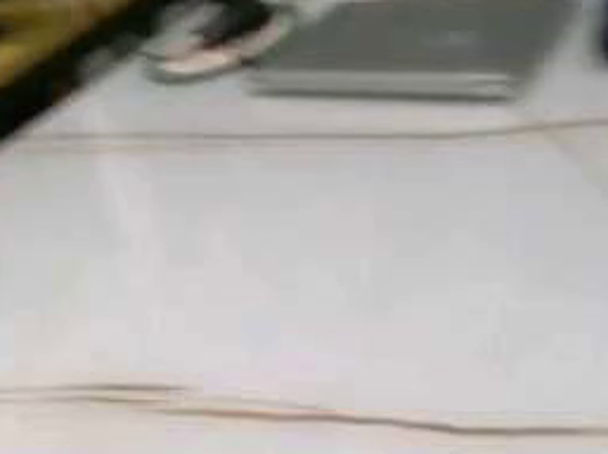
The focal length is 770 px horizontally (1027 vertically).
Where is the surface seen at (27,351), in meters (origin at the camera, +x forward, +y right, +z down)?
(0.567, -0.212, 0.071)

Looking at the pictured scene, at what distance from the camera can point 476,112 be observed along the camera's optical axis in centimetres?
66.2

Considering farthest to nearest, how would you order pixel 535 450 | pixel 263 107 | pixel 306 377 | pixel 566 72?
pixel 263 107
pixel 566 72
pixel 306 377
pixel 535 450

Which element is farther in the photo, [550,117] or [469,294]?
[550,117]

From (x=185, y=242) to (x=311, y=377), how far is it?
0.674 feet

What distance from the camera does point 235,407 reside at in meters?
0.46

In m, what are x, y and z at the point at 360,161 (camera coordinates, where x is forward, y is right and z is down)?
(0.656, 0.047, -0.041)

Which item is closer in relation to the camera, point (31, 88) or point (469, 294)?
point (469, 294)

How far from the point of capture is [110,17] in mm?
1615

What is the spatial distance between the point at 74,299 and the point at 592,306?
383 mm

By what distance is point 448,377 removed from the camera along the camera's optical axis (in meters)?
0.43

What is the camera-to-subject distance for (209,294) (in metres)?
0.56

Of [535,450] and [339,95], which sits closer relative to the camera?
[535,450]

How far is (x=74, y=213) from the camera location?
73.3 cm

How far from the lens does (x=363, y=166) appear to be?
649mm

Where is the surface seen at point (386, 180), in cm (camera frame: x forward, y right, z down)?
(61.9, 6.5, -2.8)

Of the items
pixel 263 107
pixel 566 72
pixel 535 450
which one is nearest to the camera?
pixel 535 450

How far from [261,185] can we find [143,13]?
3.611 feet

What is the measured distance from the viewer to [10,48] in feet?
4.90

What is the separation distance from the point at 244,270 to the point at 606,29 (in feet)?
1.13

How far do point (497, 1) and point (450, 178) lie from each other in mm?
273

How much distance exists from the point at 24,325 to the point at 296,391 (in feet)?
0.86

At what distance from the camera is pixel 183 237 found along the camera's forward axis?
25.05 inches
